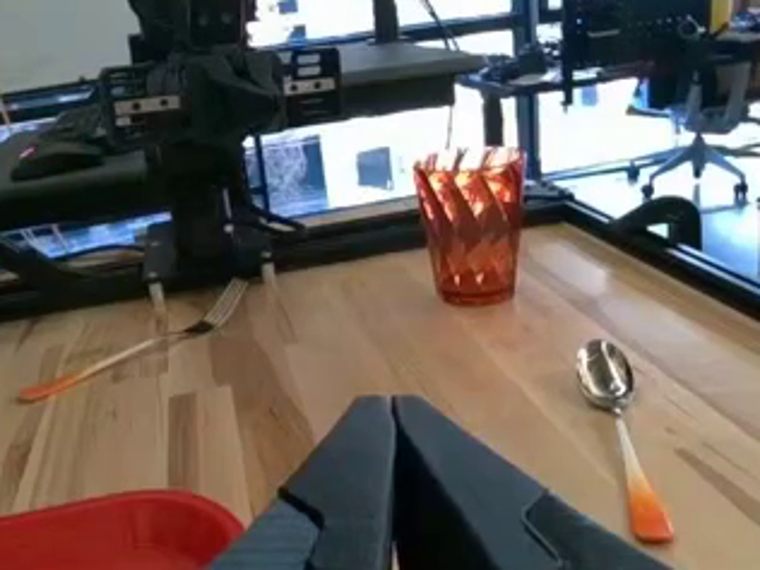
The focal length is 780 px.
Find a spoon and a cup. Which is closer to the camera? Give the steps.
Spoon: at (604, 371), depth ≈ 48.0 cm
Cup: at (465, 179), depth ≈ 61.1 cm
Compare the depths: 48.0 < 61.1
Closer to the camera: spoon
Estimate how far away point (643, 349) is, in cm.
52.4
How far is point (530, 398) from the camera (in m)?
0.484
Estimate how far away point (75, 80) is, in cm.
324.6
